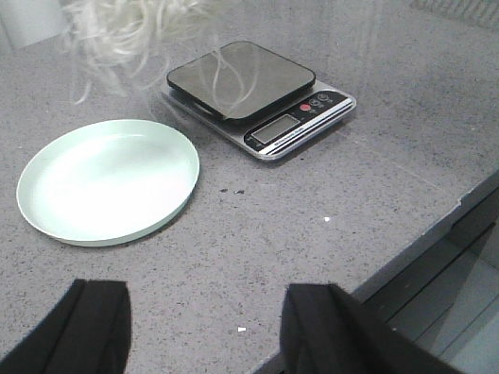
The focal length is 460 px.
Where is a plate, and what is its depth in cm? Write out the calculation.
Pixel: (111, 179)
Edge pixels: (18, 203), (198, 163)
Size in the image = √((198 − 18)² + (203 − 163)²) = 184 px
Physical size ≈ 17.9 cm
Distance from the camera = focal length × physical size / size in the image = 460 × 17.9 / 184 = 44.8 cm
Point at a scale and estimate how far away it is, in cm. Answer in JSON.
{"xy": [261, 99], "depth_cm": 51.4}
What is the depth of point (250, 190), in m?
0.46
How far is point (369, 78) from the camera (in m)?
0.59
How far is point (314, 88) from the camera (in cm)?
54.8
